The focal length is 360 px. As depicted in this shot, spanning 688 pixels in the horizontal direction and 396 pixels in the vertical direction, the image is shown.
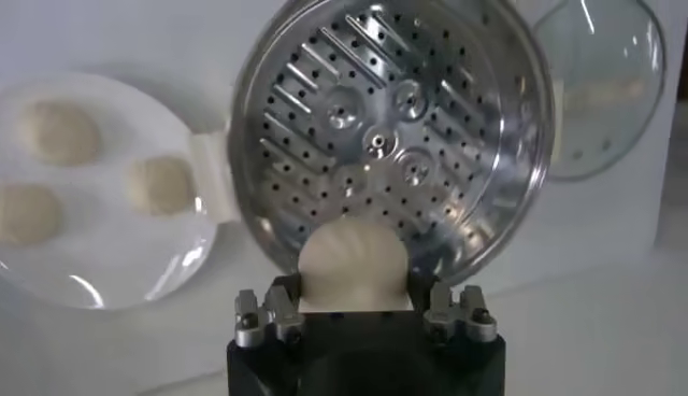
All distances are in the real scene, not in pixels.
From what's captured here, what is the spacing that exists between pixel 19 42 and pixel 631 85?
0.772m

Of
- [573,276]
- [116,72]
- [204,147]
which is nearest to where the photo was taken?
[204,147]

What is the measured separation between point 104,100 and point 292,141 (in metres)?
0.260

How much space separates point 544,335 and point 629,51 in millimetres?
469

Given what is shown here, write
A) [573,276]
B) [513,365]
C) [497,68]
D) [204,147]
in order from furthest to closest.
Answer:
[573,276]
[513,365]
[497,68]
[204,147]

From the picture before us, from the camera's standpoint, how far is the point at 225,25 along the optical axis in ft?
1.457

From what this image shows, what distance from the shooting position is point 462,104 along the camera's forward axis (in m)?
0.382

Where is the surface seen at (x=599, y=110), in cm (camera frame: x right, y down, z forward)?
(39.8, -14.8, 55.1)

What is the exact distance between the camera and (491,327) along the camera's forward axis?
5.92 inches

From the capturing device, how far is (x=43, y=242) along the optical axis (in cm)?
47.5

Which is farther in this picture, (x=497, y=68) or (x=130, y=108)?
(x=130, y=108)

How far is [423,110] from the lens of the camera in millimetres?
373

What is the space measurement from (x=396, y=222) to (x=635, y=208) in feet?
1.848

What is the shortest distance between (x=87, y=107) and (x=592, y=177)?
0.784m

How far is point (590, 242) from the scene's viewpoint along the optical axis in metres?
0.670

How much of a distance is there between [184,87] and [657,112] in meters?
0.765

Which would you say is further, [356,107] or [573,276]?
[573,276]

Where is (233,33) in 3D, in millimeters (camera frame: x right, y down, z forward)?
(-143, -217, 449)

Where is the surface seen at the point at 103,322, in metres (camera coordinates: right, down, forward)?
(-0.365, 0.177, 0.527)

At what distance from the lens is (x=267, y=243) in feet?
1.059

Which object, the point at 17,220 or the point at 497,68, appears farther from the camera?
the point at 17,220

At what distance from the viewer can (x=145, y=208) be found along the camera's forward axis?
18.55 inches

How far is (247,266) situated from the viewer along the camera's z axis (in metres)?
0.546
